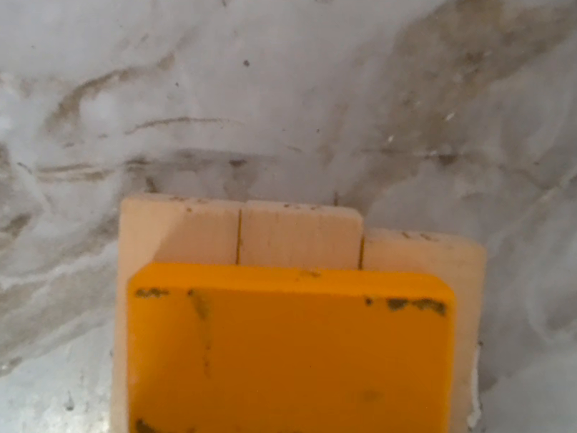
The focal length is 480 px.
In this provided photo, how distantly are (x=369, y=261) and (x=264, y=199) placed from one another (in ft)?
0.092

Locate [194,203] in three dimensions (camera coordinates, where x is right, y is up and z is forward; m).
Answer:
(-0.019, 0.003, 0.100)

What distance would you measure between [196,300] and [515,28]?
0.086m

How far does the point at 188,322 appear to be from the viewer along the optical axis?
8.5cm

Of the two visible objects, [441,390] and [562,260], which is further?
[562,260]

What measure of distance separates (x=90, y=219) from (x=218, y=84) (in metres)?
0.042

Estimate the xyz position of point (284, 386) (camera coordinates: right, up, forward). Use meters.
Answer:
(-0.001, -0.028, 0.086)

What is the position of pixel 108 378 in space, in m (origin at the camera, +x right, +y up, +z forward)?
(-0.043, -0.036, 0.117)

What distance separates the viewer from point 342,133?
109 millimetres

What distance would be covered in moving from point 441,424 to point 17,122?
10.7cm

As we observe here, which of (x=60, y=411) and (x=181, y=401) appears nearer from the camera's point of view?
(x=181, y=401)

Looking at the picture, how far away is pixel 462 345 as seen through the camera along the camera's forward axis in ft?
0.323

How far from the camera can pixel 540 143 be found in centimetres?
10.8

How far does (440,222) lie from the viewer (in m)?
0.111

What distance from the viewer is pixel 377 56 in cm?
10.6

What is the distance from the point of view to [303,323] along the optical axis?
85 millimetres

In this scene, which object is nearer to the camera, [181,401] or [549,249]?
[181,401]

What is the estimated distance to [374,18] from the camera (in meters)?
0.105

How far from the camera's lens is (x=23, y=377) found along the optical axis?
11.8 centimetres

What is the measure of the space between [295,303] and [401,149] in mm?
45

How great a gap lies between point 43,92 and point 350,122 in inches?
2.75
